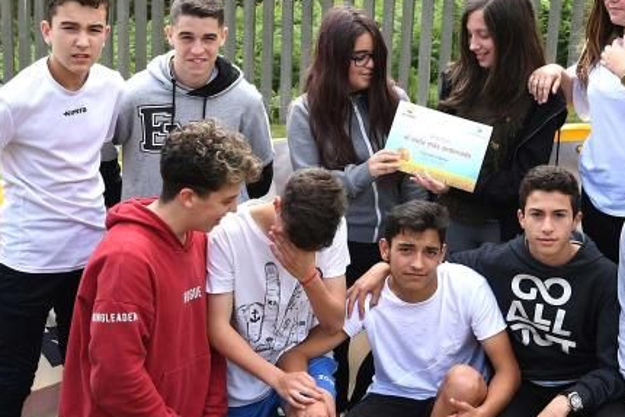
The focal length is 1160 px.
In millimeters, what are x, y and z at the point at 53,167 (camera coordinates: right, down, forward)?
(-994, -156, 4493)

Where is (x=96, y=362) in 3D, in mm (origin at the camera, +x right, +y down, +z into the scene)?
(-759, 543, 4114)

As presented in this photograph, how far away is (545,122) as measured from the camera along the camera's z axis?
4.77 meters

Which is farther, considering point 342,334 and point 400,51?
point 400,51

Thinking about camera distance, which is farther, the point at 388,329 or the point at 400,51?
the point at 400,51

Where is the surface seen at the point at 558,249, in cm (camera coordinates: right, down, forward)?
(96, 16, 451)

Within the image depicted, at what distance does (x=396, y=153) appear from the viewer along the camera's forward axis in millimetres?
4704

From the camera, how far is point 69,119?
14.8 feet

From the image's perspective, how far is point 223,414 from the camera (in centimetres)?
457

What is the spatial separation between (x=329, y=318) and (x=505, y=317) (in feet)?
2.32

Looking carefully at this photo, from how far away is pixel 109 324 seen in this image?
4.09 m

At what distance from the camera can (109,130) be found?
15.6 ft

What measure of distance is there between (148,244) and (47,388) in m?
1.37

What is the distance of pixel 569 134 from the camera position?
17.7 feet

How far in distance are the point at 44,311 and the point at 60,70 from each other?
944mm

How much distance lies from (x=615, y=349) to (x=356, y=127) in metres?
1.41

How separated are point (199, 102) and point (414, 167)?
0.93 metres

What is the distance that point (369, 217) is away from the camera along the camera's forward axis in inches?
195

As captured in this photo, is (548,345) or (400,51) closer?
(548,345)

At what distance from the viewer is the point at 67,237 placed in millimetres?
4505

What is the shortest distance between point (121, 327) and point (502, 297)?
1535 millimetres
